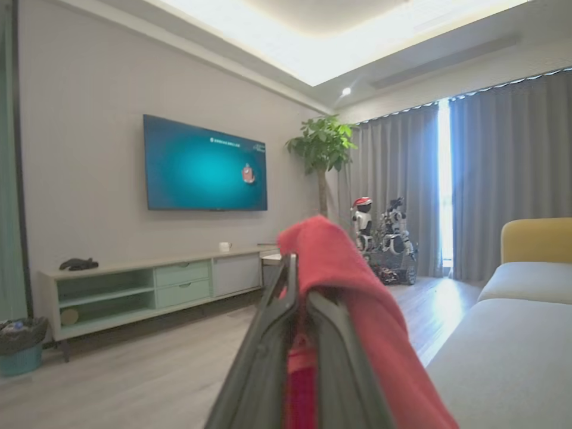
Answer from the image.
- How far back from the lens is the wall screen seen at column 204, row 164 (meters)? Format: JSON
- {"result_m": 2.61}
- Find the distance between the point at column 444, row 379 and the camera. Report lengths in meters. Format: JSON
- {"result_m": 0.61}
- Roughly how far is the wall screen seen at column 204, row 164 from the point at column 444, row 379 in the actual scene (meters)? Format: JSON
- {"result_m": 2.39}
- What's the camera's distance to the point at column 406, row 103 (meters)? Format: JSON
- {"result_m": 3.70}
